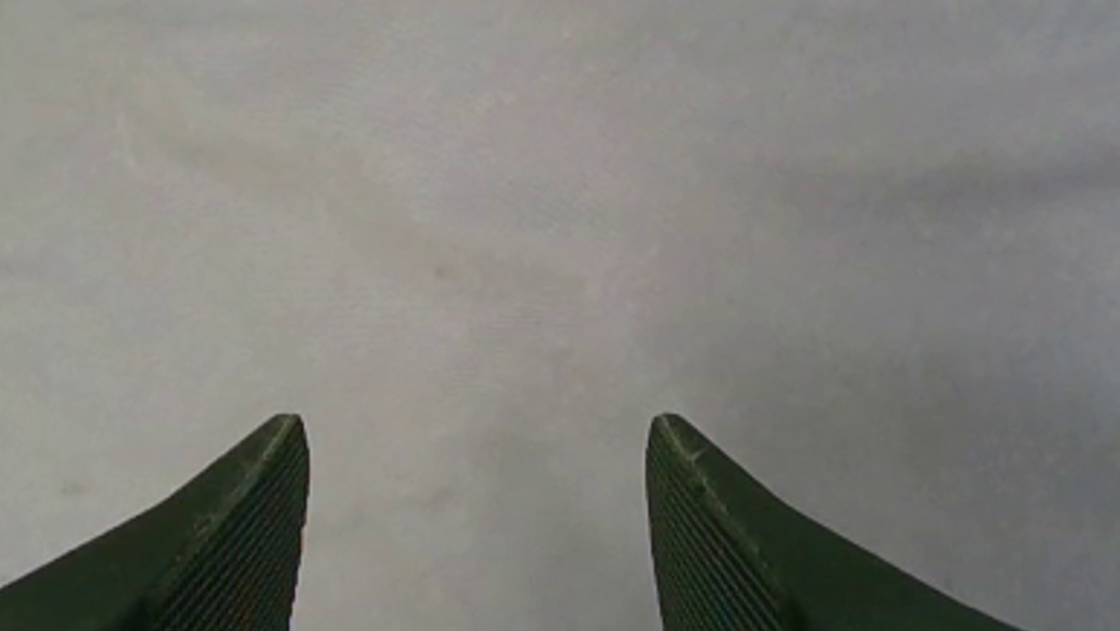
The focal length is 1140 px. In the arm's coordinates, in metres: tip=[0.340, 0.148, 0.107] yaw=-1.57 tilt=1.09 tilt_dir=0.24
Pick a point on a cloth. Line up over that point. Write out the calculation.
Cloth: at (499, 24)
Going straight down, the gripper lands at: (673, 459)
Offset right in the image ~ -0.037 m
Offset up in the image ~ 0.099 m
Image right, in the arm's axes = (cos(yaw), sin(yaw)) = (cos(-1.57), sin(-1.57)) = (0.001, -1.000)
Image up, in the arm's axes = (-sin(yaw), cos(yaw)) = (1.000, 0.001)
Move = offset right * image right + offset up * image up = -0.037 * (0.001, -1.000) + 0.099 * (1.000, 0.001) = (0.099, 0.037) m
Goal = tip + move = (0.340, 0.148) + (0.099, 0.037) = (0.439, 0.185) m
Distance to move = sqrt(0.099**2 + 0.037**2) = 0.106 m
Already lined up (within 0.02 m)? 0.106 >= 0.02, so no
